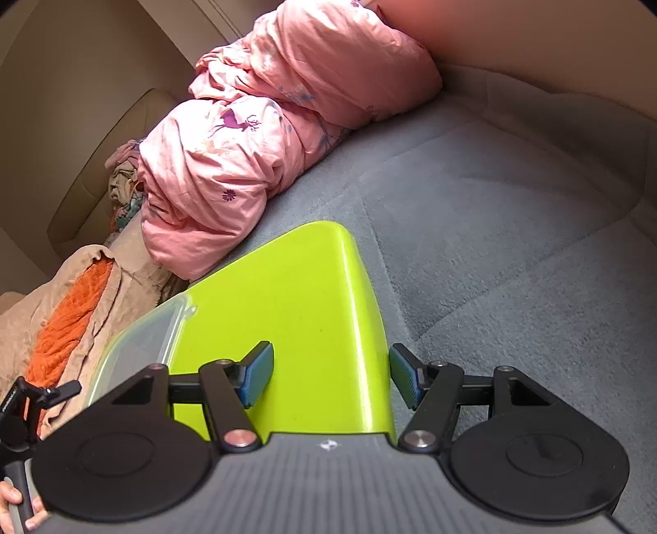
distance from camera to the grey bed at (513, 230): 269 millimeters
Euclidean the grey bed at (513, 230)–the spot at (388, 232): 168 millimeters
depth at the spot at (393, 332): 290 millimeters
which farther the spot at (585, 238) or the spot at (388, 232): The spot at (388, 232)
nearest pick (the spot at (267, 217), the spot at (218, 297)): The spot at (218, 297)
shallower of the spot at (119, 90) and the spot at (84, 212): The spot at (119, 90)
